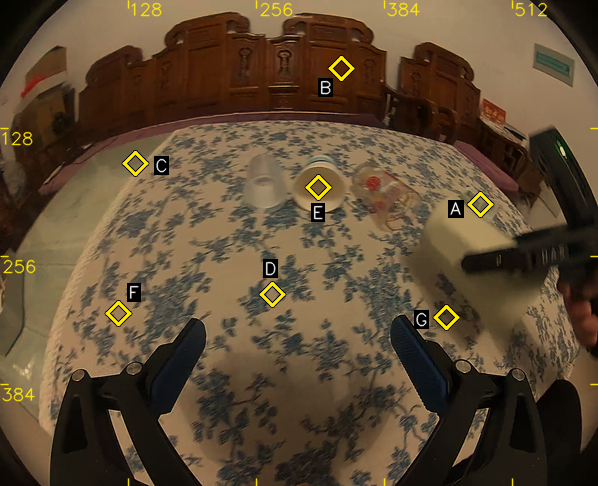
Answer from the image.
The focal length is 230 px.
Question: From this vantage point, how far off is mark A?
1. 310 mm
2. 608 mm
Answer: 1

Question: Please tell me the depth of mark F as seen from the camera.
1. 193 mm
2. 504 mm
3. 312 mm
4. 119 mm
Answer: 1

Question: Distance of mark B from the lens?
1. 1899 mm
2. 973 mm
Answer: 2

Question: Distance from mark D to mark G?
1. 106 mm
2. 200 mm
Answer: 2

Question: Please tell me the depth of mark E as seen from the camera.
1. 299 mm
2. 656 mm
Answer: 1

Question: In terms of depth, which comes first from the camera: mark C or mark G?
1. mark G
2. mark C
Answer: 1

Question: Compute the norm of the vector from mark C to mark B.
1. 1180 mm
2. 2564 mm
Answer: 1

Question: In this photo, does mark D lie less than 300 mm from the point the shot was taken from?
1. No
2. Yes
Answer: 2

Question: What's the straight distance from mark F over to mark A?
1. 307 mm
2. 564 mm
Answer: 2

